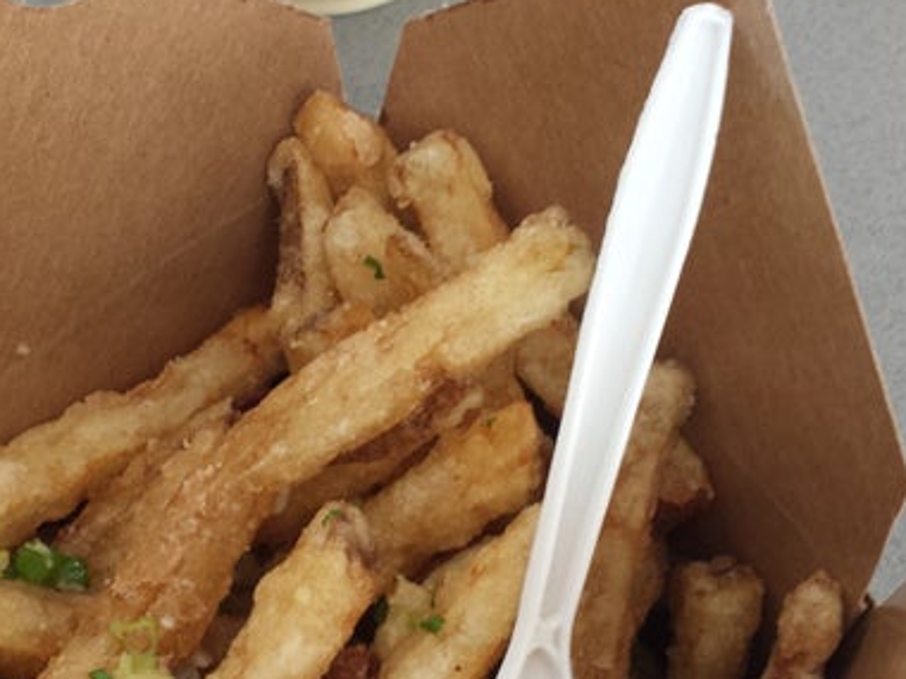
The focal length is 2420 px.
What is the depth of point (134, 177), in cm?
40.8
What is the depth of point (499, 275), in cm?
36.7
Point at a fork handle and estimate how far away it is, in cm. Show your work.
Position in the image: (628, 303)
Edges: (532, 632), (714, 3)
Apparent size = sqrt((714 - 532)^2 + (632 - 3)^2) = 655 px
True size: about 8.9 cm
Distance from the camera = focal length * true size / apparent size = 2420 * 8.9 / 655 = 32.9 cm
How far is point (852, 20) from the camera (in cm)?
48.8
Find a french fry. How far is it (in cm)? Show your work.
Position in the image: (339, 415)
Edges: (115, 592), (573, 229)
Apparent size = sqrt((573 - 115)^2 + (592 - 229)^2) = 584 px
True size: about 8.8 cm
Distance from the camera = focal length * true size / apparent size = 2420 * 8.8 / 584 = 36.5 cm
